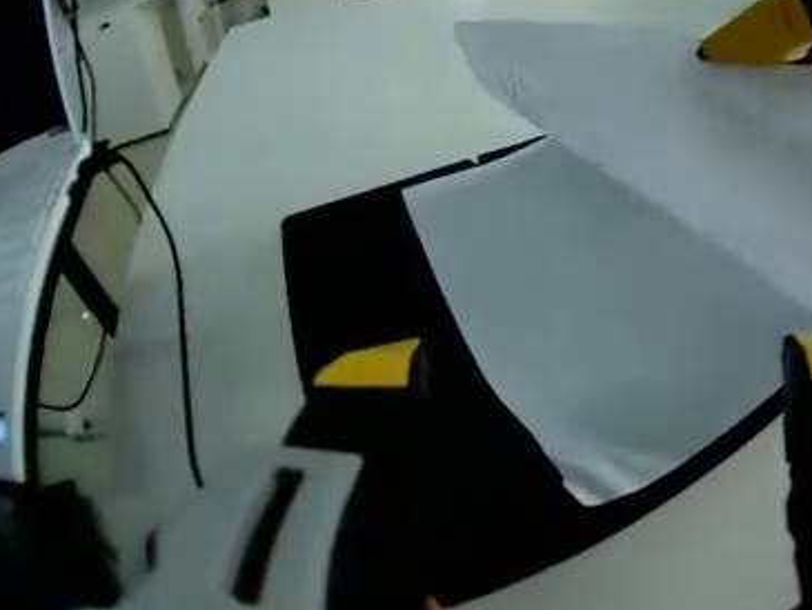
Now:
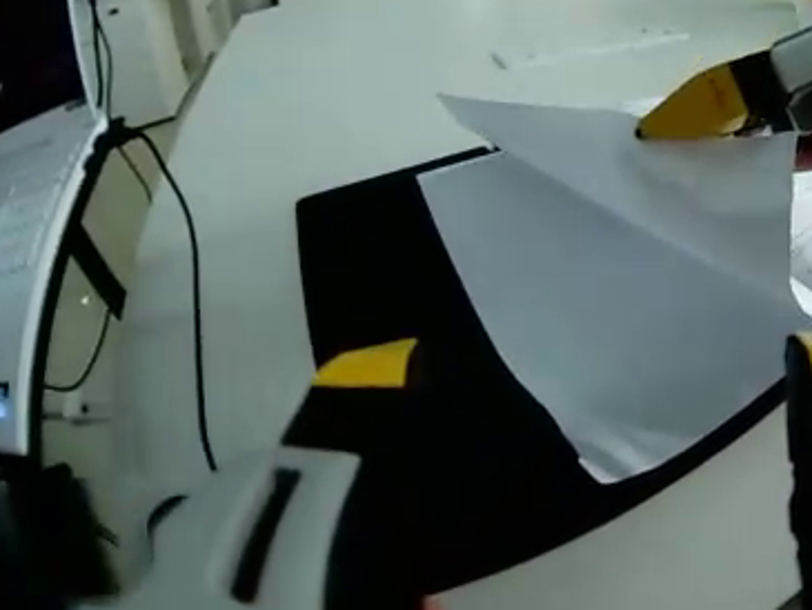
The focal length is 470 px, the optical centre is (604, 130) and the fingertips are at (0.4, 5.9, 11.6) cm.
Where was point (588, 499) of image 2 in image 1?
[573, 522]
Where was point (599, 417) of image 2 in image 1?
[583, 437]
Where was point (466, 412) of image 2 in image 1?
[450, 434]
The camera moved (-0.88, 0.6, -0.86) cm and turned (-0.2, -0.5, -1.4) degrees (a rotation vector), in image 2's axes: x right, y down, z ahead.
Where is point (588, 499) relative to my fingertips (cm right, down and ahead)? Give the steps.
Match in image 1: (573, 522)
Lens distortion: too large to triangulate
Depth by eye ≈ 17.2 cm
Right of the camera ≈ -0.8 cm
Down from the camera ≈ 17.5 cm
From the fingertips = (right, down, depth) - fingertips = (-0.8, 17.5, 17.2) - (0.4, 5.9, 11.6) = (-1.2, 11.6, 5.6) cm
If I closed now, would that point be between the fingertips? no
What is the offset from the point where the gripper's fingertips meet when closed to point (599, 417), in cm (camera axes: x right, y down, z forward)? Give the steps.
Match in image 1: (583, 437)
Lens distortion: too large to triangulate
Depth by eye ≈ 21.2 cm
Right of the camera ≈ -0.3 cm
Down from the camera ≈ 14.9 cm
From the fingertips = (right, down, depth) - fingertips = (-0.3, 14.9, 21.2) - (0.4, 5.9, 11.6) = (-0.7, 9.0, 9.6) cm
If I closed now, would that point be between the fingertips? no
